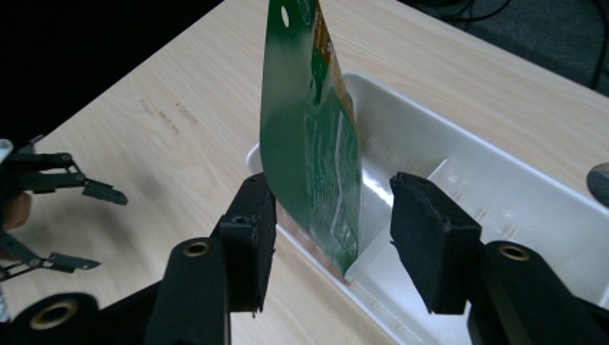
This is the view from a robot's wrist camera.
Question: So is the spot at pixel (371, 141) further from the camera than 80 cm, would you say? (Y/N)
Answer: N

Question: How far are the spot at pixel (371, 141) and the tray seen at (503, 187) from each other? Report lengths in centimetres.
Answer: ~12.9 cm

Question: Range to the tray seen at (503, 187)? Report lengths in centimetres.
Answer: Around 24.0 cm.

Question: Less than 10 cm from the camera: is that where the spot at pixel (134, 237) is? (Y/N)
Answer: N

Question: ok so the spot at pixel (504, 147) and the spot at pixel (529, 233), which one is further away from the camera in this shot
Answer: The spot at pixel (504, 147) is more distant.

